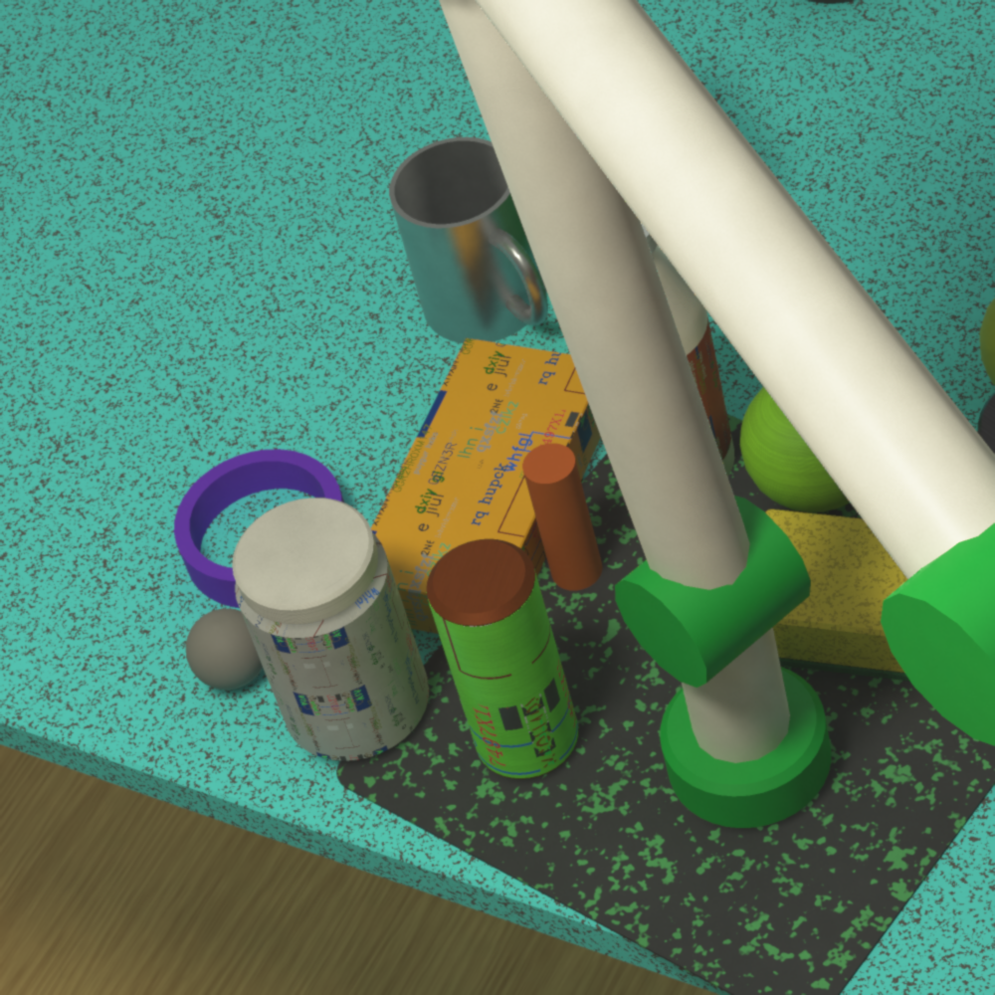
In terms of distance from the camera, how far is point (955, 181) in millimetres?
1845

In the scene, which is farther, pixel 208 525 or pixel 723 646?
pixel 208 525

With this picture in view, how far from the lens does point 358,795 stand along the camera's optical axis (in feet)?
5.38

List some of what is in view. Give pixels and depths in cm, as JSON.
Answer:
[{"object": "can", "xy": [503, 658], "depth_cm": 154.6}, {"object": "cylinder", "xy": [562, 515], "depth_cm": 165.3}]

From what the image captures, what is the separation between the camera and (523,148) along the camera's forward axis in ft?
4.29

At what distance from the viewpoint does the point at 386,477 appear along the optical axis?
1.78m

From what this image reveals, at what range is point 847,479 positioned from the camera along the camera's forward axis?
1.08 metres

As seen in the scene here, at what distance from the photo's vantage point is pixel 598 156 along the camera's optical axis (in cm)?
116.6

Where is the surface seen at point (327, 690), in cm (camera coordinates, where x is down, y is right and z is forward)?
(9.6, -8.4, 160.0)

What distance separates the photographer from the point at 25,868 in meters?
2.66

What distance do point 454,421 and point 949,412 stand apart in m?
0.70

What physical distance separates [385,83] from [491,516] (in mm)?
404

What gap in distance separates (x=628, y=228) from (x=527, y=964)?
4.113 feet

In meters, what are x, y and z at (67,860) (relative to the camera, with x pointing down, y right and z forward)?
(0.299, -0.354, 2.655)

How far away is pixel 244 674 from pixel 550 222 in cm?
43.0

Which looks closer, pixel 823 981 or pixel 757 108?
pixel 823 981

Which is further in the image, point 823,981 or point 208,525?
point 208,525

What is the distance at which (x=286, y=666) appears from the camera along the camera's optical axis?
1.59 metres
